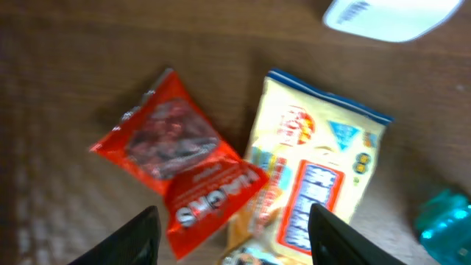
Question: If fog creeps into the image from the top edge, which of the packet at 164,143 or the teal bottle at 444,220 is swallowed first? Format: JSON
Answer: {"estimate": "the packet"}

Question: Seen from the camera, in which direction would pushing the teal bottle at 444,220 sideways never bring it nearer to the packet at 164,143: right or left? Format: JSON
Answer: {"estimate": "right"}

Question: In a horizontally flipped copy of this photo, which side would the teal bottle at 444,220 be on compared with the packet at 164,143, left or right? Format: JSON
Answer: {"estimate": "left"}

